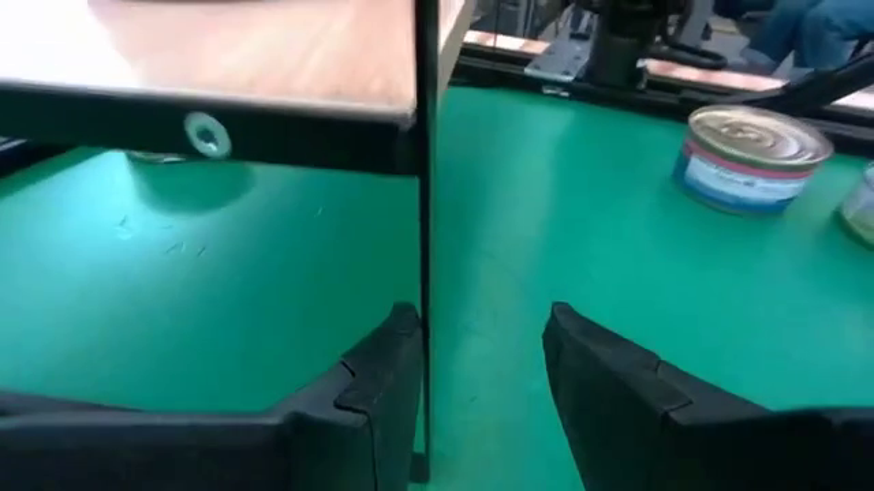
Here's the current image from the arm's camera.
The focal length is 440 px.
finger alignment to the can at 754,152: 7.5 in to the right, then 0.7 in up
